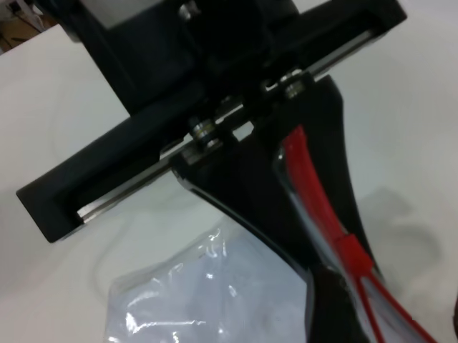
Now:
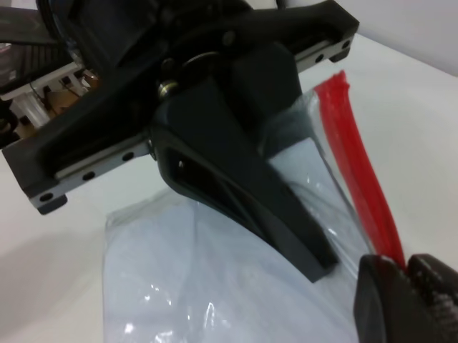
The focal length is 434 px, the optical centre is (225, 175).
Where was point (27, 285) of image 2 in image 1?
[12, 256]
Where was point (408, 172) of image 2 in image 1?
[441, 130]
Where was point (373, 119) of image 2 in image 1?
[396, 70]
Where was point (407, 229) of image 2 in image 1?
[444, 194]
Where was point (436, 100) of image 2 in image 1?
out of view
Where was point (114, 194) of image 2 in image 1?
hidden
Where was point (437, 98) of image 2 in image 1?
out of view
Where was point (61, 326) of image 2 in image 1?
[56, 302]
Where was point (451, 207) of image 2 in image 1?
out of view
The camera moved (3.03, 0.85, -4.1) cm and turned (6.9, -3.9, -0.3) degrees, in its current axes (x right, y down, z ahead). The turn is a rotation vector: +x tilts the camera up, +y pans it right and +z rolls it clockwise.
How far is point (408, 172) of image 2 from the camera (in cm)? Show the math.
Same point in image 1: (441, 130)
Lens distortion: small
Corrected for the turn = (441, 130) rotated by (-6.9, 3.9, 0.3) degrees = (478, 183)
Parallax in x = 478 - 408 = 70 px
Pixels from centre = 478 - 225 = 253 px
Depth = (focal length · move right - pixels from centre · move ahead) / parallax = (434 · 3.03 - 253 · (-4.1)) / 70 = (1315.02 - (-1037.3)) / 70 = 2352.32 / 70 = 33.6 cm
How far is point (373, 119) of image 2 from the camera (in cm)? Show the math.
Same point in image 1: (396, 70)
Lens distortion: small
Corrected for the turn = (396, 70) rotated by (-6.9, 3.9, 0.3) degrees = (427, 123)
Parallax in x = 427 - 373 = 54 px
Pixels from centre = 427 - 225 = 202 px
Depth = (focal length · move right - pixels from centre · move ahead) / parallax = (434 · 3.03 - 202 · (-4.1)) / 54 = (1315.02 - (-828.2)) / 54 = 2143.22 / 54 = 39.7 cm
